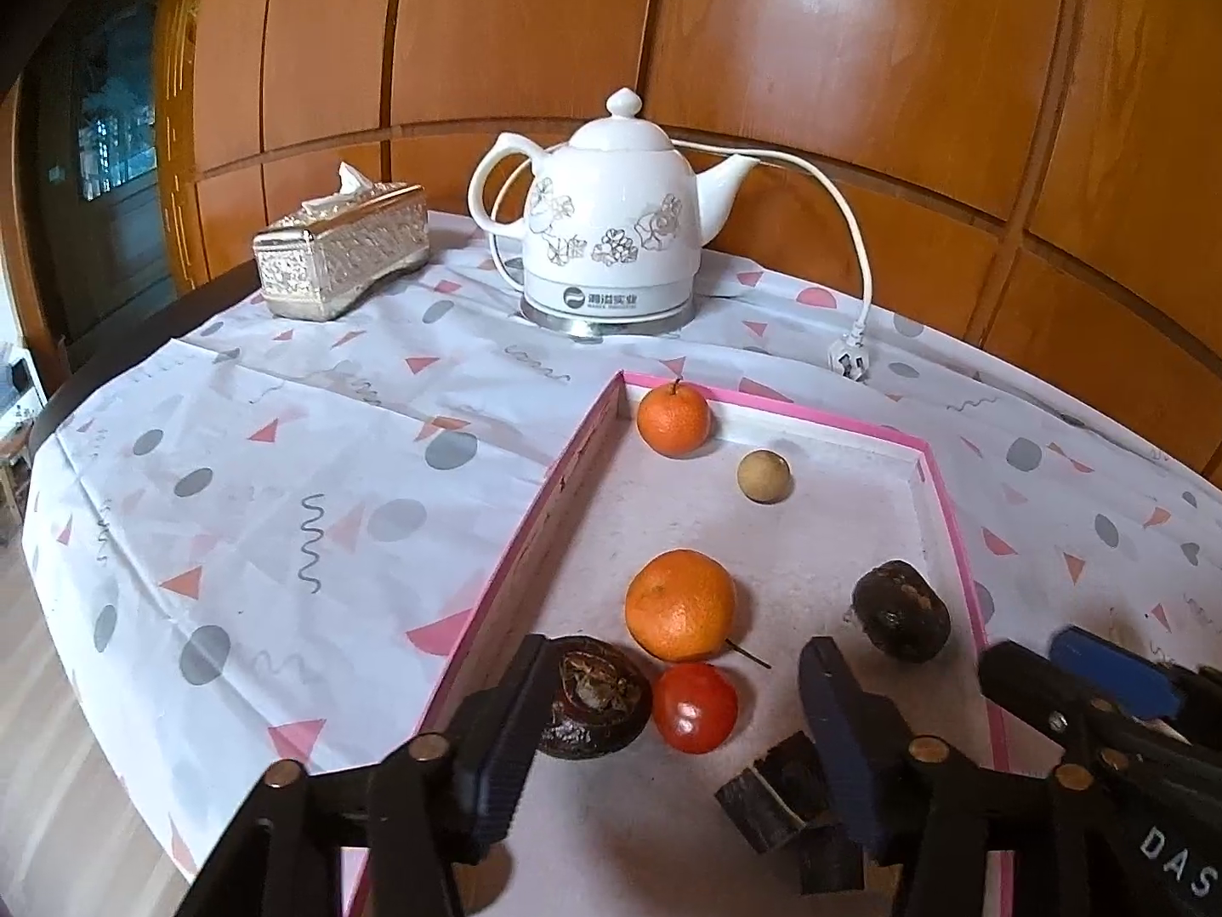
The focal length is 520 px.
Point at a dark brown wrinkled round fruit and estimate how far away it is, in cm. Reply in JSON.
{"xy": [596, 709], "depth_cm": 14.9}
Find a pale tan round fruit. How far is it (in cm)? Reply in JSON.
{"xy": [764, 477], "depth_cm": 25.0}
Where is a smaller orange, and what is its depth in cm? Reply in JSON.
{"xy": [673, 420], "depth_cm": 26.1}
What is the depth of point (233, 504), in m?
0.215
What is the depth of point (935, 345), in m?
0.430
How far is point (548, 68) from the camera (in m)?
0.400
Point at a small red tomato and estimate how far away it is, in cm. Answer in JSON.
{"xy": [696, 707], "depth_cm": 15.4}
